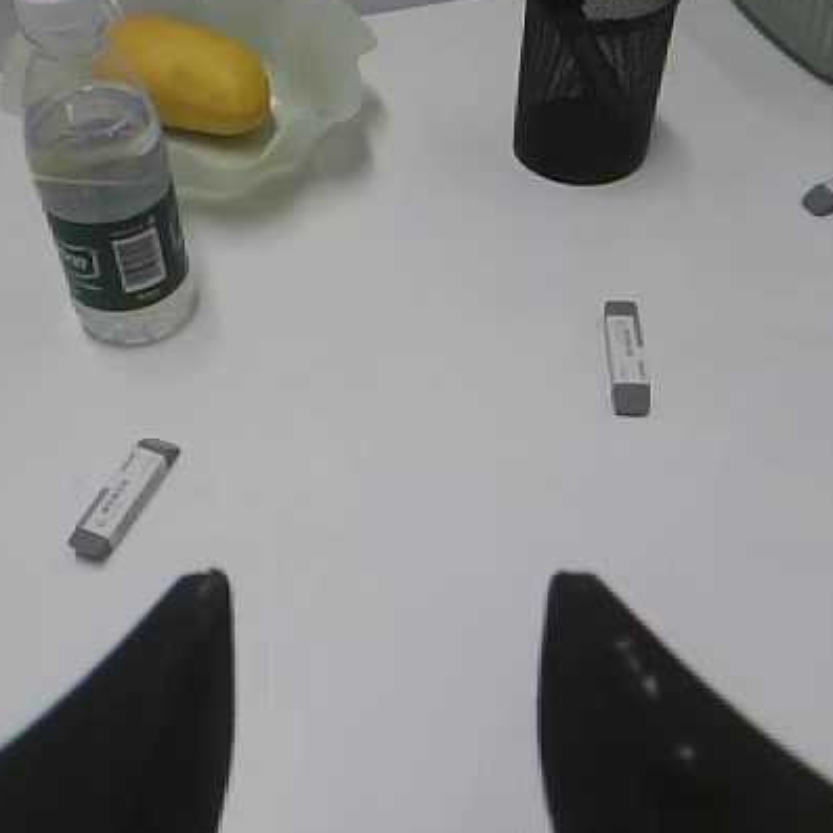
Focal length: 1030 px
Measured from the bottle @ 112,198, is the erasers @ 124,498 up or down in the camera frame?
down
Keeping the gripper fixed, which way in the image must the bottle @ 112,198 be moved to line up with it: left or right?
right
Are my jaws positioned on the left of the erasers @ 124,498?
no
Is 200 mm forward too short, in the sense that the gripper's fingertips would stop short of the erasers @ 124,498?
yes
